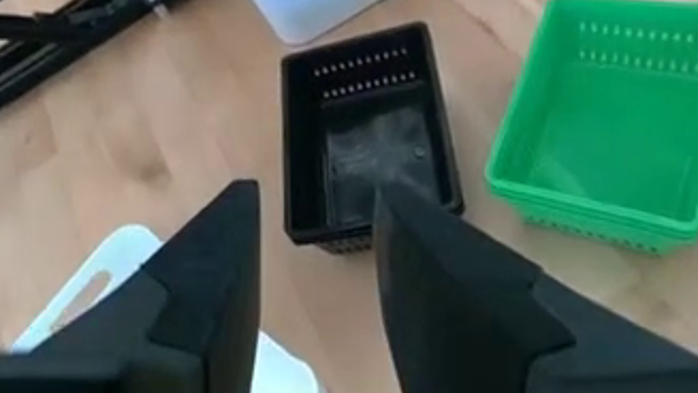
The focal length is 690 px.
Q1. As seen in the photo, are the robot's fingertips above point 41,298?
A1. Yes.

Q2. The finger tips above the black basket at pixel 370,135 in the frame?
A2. No.

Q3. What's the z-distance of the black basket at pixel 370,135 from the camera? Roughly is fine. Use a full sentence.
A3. From the lens, the black basket at pixel 370,135 is about 53 cm away.

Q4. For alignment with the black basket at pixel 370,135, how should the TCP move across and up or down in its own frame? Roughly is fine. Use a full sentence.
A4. It's 8 cm right and 15 cm down in the gripper's frame.

